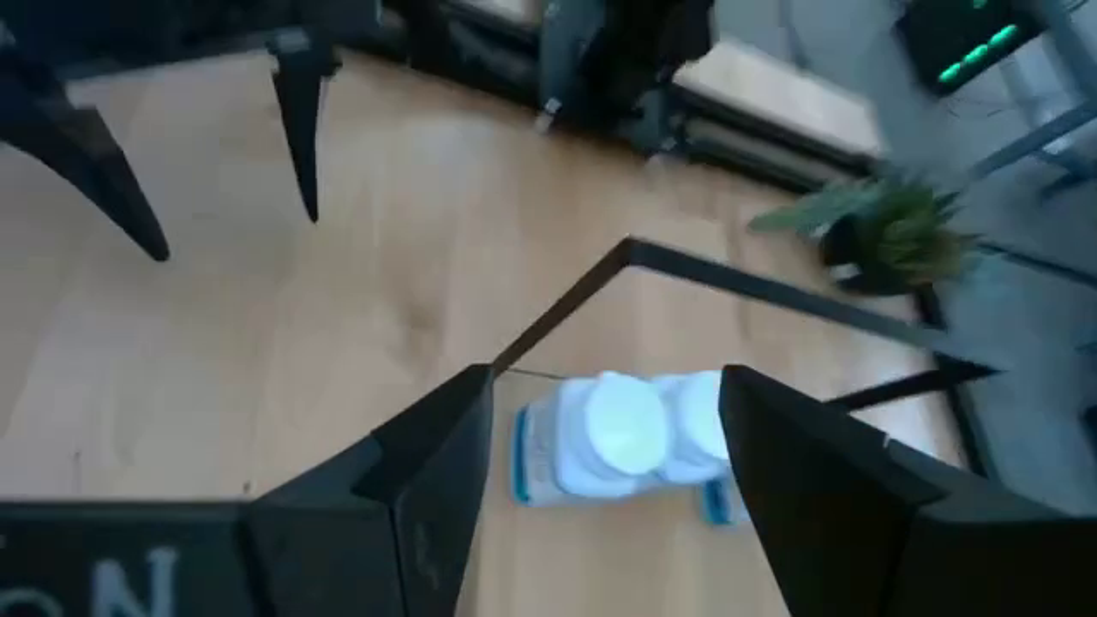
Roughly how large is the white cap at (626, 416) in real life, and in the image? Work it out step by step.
True size: about 3.7 cm
Endpoints: (626, 376), (626, 473)
Size in the image = 473 - 376 = 97 px
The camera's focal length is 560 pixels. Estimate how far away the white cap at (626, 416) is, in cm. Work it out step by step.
Depth = focal length * true size / size in the image = 560 * 3.7 / 97 = 21.4 cm
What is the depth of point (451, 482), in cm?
8.3
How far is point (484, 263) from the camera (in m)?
0.366
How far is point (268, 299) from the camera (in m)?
0.299
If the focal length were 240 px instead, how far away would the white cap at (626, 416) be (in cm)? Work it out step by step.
Depth = focal length * true size / size in the image = 240 * 3.7 / 97 = 9.2 cm
